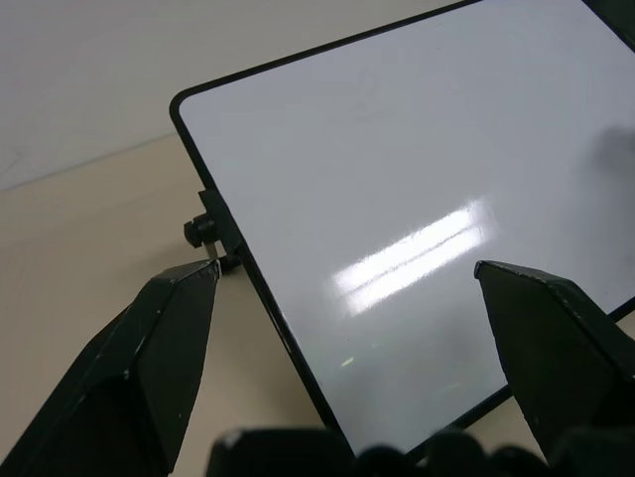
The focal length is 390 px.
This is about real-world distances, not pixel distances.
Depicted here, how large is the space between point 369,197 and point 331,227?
0.076 ft

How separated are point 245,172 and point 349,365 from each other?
96mm

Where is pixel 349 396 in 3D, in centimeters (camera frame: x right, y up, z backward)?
(1.2, -5.9, -14.9)

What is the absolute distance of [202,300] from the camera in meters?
0.09

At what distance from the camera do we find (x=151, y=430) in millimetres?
65

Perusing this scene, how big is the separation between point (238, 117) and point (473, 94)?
12.4 cm

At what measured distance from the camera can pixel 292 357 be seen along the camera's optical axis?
155 mm

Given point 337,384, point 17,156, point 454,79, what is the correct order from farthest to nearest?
point 17,156 → point 454,79 → point 337,384

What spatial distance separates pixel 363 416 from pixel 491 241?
3.71 inches

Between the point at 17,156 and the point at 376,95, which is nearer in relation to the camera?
the point at 376,95

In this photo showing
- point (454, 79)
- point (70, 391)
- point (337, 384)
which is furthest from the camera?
point (454, 79)

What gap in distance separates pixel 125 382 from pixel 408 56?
21.2cm

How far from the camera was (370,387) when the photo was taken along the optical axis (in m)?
0.15

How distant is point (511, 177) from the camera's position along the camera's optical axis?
0.19 m

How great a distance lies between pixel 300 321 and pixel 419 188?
83mm

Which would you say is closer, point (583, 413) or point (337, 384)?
point (583, 413)

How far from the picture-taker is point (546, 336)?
2.92 inches

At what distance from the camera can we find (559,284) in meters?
0.08

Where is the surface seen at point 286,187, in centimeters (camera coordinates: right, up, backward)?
(-1.4, 2.5, -18.0)

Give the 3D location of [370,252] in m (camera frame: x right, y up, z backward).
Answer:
(0.023, -0.005, -0.171)

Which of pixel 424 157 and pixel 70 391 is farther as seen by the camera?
pixel 424 157

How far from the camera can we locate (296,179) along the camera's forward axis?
181mm

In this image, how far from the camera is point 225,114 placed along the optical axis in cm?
19.0
